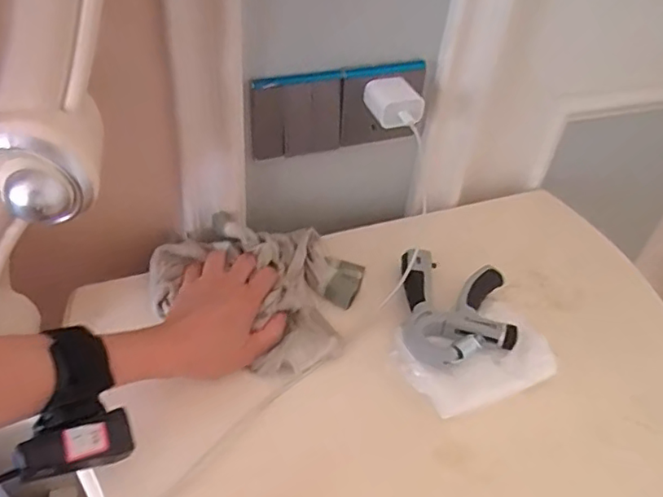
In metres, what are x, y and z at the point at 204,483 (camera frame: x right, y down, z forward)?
(-0.092, 0.170, 0.416)

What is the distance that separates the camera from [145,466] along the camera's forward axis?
0.408 metres

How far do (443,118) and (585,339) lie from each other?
265 millimetres

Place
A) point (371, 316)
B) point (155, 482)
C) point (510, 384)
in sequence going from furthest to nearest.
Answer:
point (371, 316) > point (510, 384) > point (155, 482)

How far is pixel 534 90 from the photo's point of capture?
0.618 metres

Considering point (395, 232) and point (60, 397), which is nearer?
point (60, 397)

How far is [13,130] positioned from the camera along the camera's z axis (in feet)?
1.133

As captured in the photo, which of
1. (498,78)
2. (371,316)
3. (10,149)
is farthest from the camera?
(498,78)

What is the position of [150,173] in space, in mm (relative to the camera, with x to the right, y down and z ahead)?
(-177, -73, 561)

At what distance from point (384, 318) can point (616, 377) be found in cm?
21.7

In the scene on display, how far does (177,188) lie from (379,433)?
11.92 inches

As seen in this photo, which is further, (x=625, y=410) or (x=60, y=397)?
(x=625, y=410)

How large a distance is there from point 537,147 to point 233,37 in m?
0.381

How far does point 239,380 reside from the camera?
465mm

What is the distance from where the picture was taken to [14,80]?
1.163 ft

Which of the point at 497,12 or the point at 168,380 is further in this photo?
the point at 497,12

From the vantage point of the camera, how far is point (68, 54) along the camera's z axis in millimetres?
353

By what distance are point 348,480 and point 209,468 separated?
104mm

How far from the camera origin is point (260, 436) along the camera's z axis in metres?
0.444

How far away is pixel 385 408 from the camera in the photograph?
464 mm

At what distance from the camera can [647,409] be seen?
19.68 inches

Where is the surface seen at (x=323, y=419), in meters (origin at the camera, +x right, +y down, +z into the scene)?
(-0.006, 0.136, 0.459)

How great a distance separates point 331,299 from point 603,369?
0.258m
